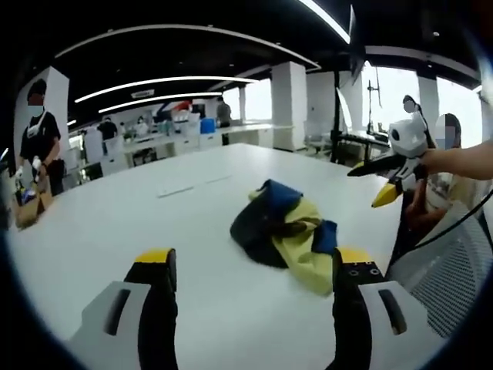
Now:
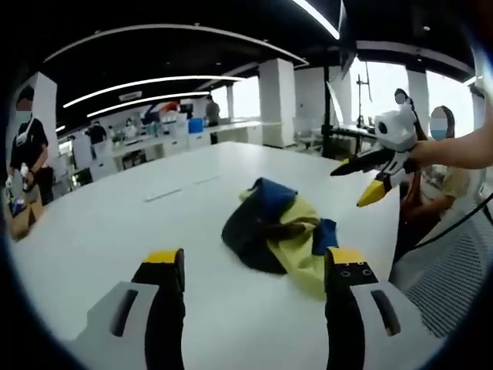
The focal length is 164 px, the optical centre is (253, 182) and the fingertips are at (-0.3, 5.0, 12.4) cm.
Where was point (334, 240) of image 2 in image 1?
[334, 240]
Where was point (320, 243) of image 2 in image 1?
[319, 242]
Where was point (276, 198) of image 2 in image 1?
[283, 199]
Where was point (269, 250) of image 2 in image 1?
[273, 246]
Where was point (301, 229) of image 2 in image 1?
[303, 227]
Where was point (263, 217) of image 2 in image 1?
[269, 216]
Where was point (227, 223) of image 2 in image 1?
[236, 220]
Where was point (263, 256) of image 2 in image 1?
[267, 251]
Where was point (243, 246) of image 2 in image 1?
[250, 242]
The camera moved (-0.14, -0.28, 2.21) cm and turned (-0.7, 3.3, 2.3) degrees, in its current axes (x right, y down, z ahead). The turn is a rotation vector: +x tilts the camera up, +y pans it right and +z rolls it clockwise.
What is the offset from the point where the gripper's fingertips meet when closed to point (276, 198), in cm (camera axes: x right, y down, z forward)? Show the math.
In image 1: (283, 199)
Lens distortion: small
Without the rotation = (283, 199) rotated by (0.7, -3.3, -2.3) degrees = (274, 196)
Shift in x = 274 - 276 = -2 px, too small to triangulate
Depth by eye ~ 29.9 cm
Right of the camera ~ 4.4 cm
Down from the camera ~ 2.9 cm
Offset = (right, down, depth) - fingertips = (4.4, 2.9, 29.9) - (-0.3, 5.0, 12.4) = (4.7, -2.1, 17.5) cm
Between the fingers? no
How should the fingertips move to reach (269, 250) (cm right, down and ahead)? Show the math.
In image 1: (273, 246)
Lens distortion: small
Without the rotation = (273, 246) rotated by (0.7, -3.3, -2.3) degrees = (266, 243)
Shift in y = 243 - 250 = -7 px, too small to triangulate
Depth by eye ~ 23.7 cm
Right of the camera ~ 2.5 cm
Down from the camera ~ 10.5 cm
Offset = (right, down, depth) - fingertips = (2.5, 10.5, 23.7) - (-0.3, 5.0, 12.4) = (2.8, 5.5, 11.3) cm
Between the fingers? no
